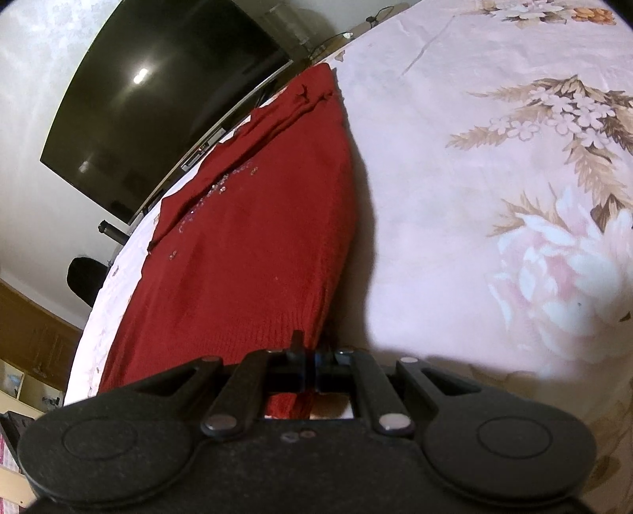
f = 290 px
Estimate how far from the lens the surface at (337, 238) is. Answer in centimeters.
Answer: about 17.0 centimeters
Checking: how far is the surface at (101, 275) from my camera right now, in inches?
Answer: about 79.0 inches
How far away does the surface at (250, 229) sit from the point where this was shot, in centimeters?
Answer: about 24.6 centimeters
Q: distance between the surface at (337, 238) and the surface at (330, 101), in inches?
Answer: about 9.5 inches
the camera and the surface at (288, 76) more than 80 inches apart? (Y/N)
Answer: N
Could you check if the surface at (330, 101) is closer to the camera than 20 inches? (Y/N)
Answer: Y
